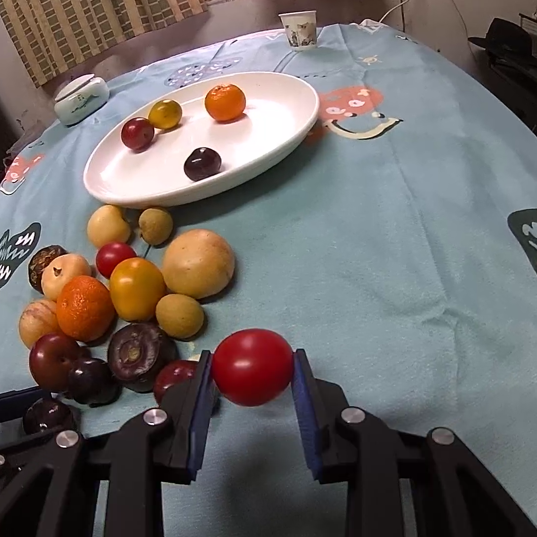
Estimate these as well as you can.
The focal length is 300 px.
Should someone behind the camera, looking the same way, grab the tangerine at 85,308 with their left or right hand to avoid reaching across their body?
left
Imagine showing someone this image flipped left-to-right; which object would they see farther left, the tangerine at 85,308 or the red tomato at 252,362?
the red tomato
